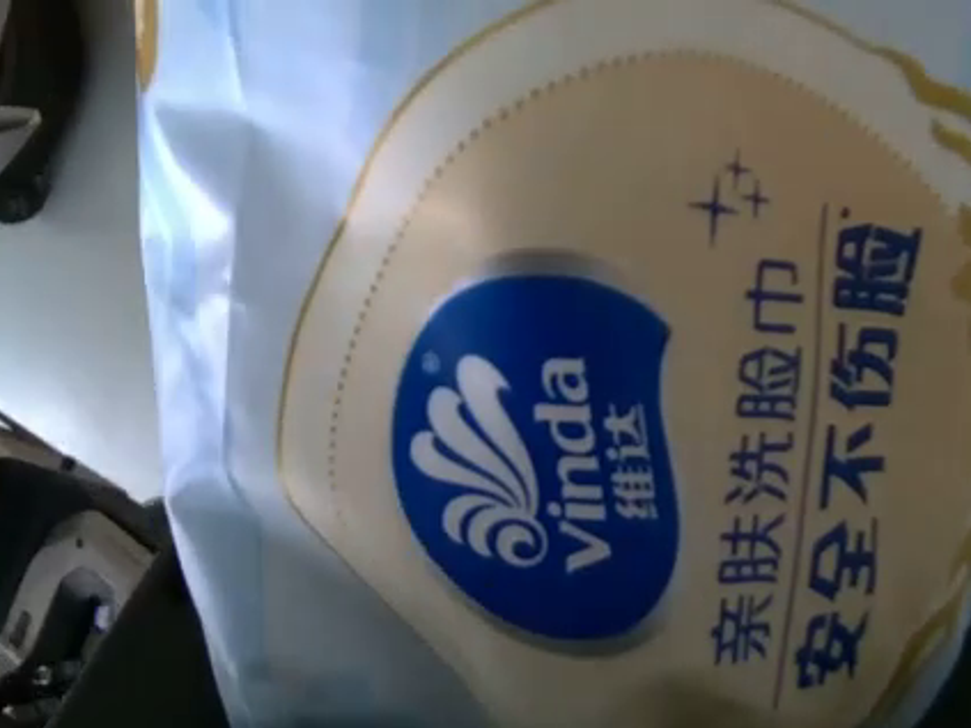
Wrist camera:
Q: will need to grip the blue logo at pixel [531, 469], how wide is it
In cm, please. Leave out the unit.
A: 2.3
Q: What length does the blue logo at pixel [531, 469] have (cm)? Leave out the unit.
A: 3.2
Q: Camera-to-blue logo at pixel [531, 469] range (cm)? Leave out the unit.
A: 6.3
